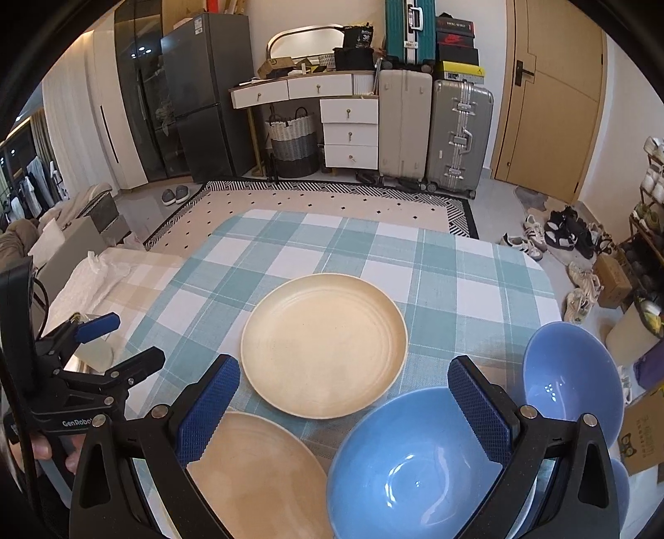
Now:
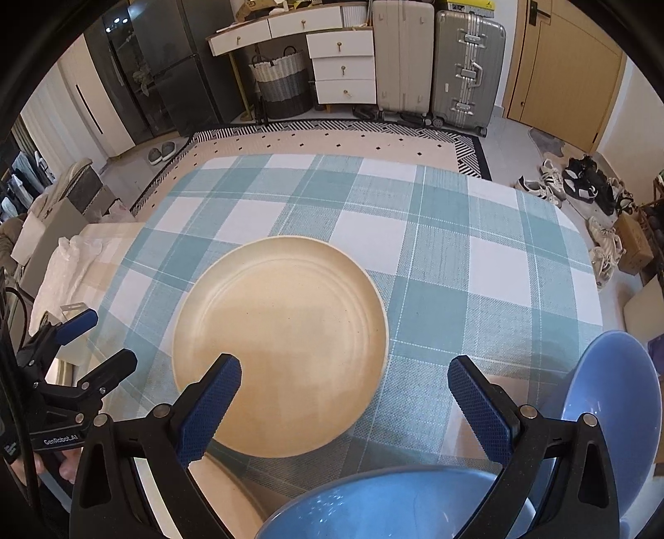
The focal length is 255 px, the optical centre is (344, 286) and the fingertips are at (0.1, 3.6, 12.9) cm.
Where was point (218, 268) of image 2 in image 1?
[278, 293]
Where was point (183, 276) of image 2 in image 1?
[240, 298]
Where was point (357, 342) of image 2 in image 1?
[383, 346]
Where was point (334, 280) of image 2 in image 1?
[367, 306]
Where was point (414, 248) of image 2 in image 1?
[418, 286]
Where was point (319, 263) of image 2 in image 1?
[355, 294]
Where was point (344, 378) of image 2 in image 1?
[372, 370]
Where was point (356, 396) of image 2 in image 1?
[383, 379]
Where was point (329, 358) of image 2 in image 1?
[361, 357]
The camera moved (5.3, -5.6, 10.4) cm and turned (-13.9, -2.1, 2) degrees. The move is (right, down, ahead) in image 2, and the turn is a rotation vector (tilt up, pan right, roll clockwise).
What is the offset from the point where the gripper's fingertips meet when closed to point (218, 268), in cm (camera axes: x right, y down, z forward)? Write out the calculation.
Match in image 1: (278, 293)
Lens distortion: too large to triangulate
Estimated depth: about 25.3 cm
Right of the camera: about -13.7 cm
Down from the camera: about -1.9 cm
Offset = (right, down, depth) - fingertips = (-13.7, -1.9, 25.3) - (0.1, 3.6, 12.9) = (-13.8, -5.5, 12.4) cm
Is that point where the fingertips would close? no
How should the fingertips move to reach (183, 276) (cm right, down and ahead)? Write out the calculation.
Match in image 1: (240, 298)
Lens distortion: too large to triangulate
Estimated depth: about 28.2 cm
Right of the camera: about -20.9 cm
Down from the camera: about -1.3 cm
Offset = (right, down, depth) - fingertips = (-20.9, -1.3, 28.2) - (0.1, 3.6, 12.9) = (-21.0, -4.9, 15.3) cm
Is that point where the fingertips would close? no
